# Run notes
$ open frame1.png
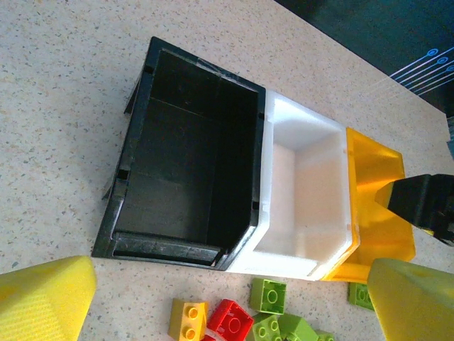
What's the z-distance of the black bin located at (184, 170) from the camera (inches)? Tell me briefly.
About 11.7 inches.

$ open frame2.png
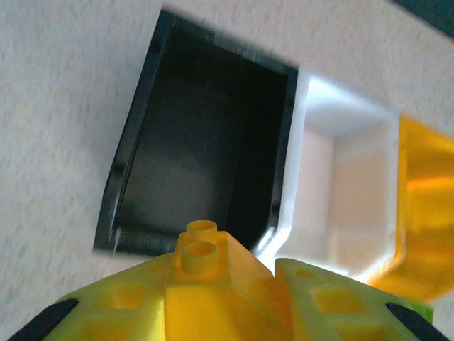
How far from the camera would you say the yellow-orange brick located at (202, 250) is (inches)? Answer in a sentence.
That's 2.9 inches.

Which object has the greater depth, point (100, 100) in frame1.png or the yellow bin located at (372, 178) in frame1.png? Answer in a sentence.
The farther one is the yellow bin located at (372, 178) in frame1.png.

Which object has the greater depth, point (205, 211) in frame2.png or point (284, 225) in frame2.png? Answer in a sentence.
Point (205, 211) in frame2.png is more distant.

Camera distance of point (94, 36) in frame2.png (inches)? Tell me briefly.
About 10.0 inches from the camera.

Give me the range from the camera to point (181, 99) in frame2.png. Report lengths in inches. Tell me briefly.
10.7 inches from the camera.

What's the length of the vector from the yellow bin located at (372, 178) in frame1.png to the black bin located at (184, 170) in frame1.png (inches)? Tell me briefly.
Estimated: 11.2 inches.

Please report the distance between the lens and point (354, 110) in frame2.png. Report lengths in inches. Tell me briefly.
Around 10.5 inches.

